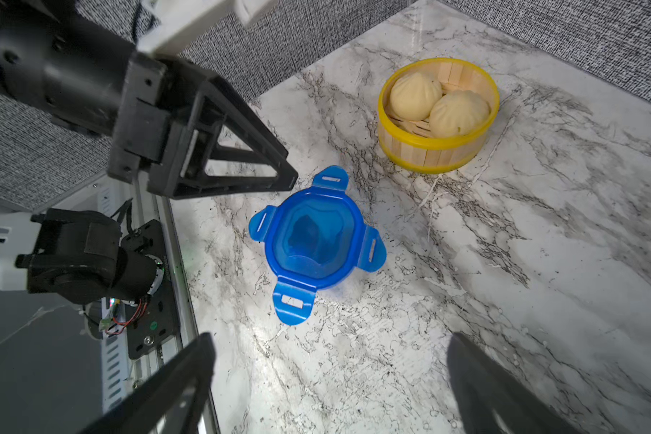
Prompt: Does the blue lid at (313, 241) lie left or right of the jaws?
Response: left

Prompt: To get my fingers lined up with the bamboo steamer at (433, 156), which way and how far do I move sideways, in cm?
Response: right 13.8 centimeters

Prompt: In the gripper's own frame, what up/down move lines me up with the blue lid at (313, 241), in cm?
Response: down 2.4 centimeters

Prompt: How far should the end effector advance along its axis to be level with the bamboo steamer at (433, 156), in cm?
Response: 27.1 centimeters

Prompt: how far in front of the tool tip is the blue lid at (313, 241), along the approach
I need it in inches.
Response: 4.2 inches

